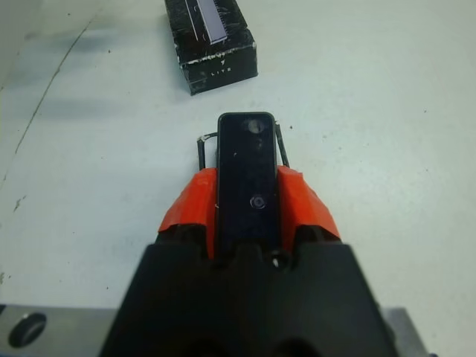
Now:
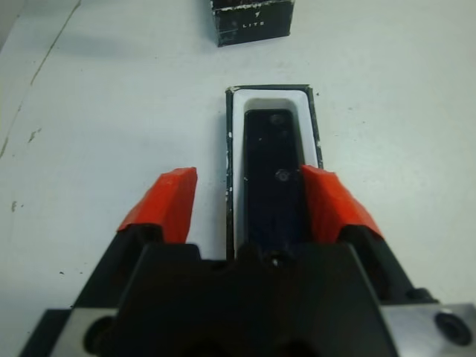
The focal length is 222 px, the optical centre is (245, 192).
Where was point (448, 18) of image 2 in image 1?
[407, 35]
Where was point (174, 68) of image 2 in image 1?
[151, 121]
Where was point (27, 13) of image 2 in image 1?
[9, 84]
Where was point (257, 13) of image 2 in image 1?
[223, 61]
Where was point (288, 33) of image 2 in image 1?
[256, 74]
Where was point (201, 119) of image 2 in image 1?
[181, 166]
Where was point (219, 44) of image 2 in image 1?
[191, 93]
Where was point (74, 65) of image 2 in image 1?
[56, 129]
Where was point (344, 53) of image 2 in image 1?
[311, 85]
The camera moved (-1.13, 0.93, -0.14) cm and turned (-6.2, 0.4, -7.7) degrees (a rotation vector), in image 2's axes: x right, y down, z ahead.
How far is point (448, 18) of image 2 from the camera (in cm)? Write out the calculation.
Match in image 1: (407, 35)
Lens distortion: too large to triangulate
Estimated depth ≈ 15.6 cm
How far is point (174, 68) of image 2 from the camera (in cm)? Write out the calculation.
Match in image 1: (151, 121)
Lens distortion: small
With the camera's turn undone = (151, 121) rotated by (6.2, -0.4, 7.7) degrees = (157, 80)
Disparity in x = 157 − 174 = -17 px
Pixels from centre = 157 − 245 = -88 px
Depth = (focal length × move right − pixels from centre × move ahead) ÷ disparity = (222 × (-1.13) − (-88) × (-0.14)) ÷ (-17) = (-250.86 − 12.32) ÷ (-17) = -263.18 ÷ (-17) = 15.5 cm
